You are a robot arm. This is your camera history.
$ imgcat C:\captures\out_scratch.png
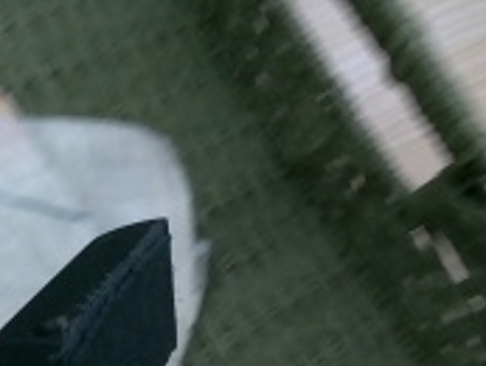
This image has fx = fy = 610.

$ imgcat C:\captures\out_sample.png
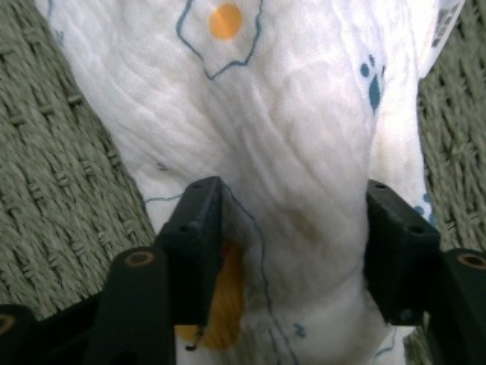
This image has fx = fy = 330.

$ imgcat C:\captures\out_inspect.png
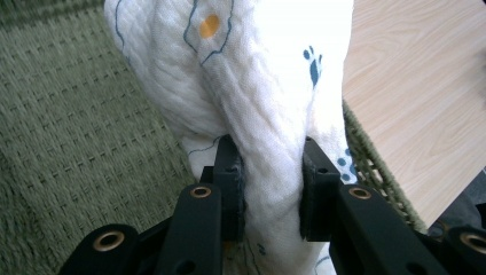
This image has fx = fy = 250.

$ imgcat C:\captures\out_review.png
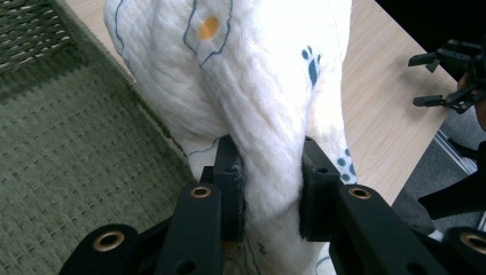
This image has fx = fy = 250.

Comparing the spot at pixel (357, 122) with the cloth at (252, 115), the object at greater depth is the spot at pixel (357, 122).
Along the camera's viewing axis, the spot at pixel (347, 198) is 70 mm out.
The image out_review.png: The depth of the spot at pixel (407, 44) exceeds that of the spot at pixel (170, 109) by 421 mm.
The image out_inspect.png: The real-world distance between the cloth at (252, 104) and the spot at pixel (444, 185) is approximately 408 mm.
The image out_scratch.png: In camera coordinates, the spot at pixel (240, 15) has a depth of 235 mm.
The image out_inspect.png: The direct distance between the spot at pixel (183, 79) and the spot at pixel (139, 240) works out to 59 mm.
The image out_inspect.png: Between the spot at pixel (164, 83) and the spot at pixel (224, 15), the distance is 35 mm.
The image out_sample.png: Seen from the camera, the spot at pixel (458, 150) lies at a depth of 132 mm.
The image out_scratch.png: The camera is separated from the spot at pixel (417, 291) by 209 mm.
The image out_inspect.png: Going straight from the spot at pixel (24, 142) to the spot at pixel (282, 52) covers 262 mm.
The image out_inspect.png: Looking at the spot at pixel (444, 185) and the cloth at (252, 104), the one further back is the spot at pixel (444, 185).
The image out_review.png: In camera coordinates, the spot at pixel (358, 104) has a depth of 431 mm.
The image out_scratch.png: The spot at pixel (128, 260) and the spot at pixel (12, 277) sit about 122 mm from each other.
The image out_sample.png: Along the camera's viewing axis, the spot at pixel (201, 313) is 75 mm out.
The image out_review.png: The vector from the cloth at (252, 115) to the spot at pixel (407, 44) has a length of 597 mm.
